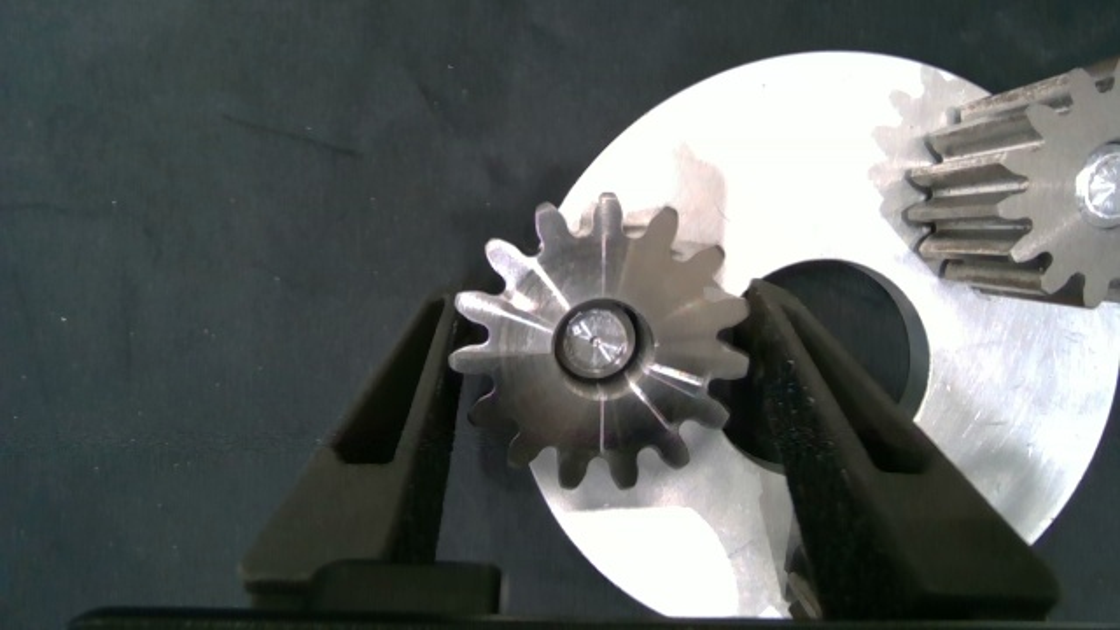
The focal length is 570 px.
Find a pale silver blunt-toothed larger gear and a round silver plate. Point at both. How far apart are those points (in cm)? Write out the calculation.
Pale silver blunt-toothed larger gear: pixel (604, 352), depth ~ 10.3 cm
Round silver plate: pixel (776, 151), depth ~ 11.8 cm
Gap in the image plane ~ 5.5 cm
Depth gap = 11.8 - 10.3 = 1.5 cm
Total distance = sqrt(gap in the image plane**2 + depth gap**2) = sqrt(5.5**2 + 1.5**2) = 5.7 cm
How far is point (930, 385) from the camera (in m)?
0.127
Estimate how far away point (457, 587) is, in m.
0.062
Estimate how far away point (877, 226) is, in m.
0.121
